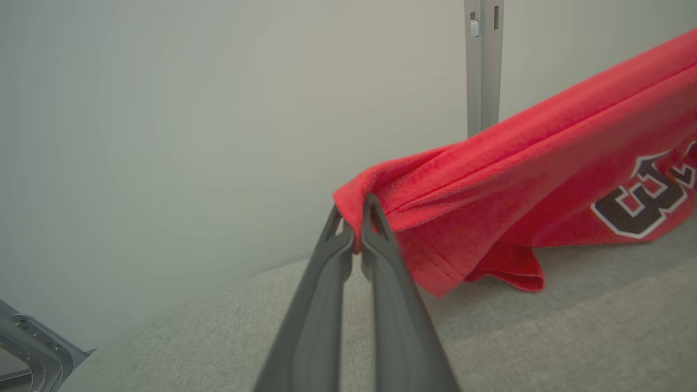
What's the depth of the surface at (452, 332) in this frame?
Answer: It's about 15.4 centimeters away.
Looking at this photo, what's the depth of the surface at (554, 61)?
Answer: Approximately 47.4 centimeters.
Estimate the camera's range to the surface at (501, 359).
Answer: 13.5 centimeters from the camera.
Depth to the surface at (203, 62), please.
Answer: It's roughly 37.5 centimeters from the lens.
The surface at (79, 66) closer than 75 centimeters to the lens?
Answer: yep
